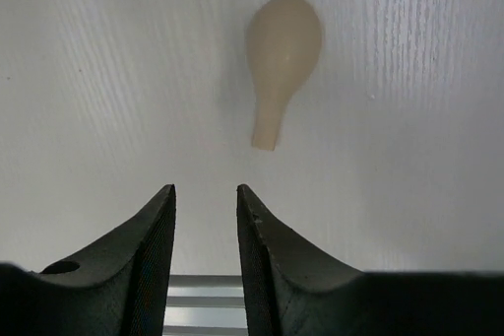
(1) I need to know whether the small beige spoon-like stick is less than 8 inches from the hand's fingertips. Answer yes or no.
Solution: yes
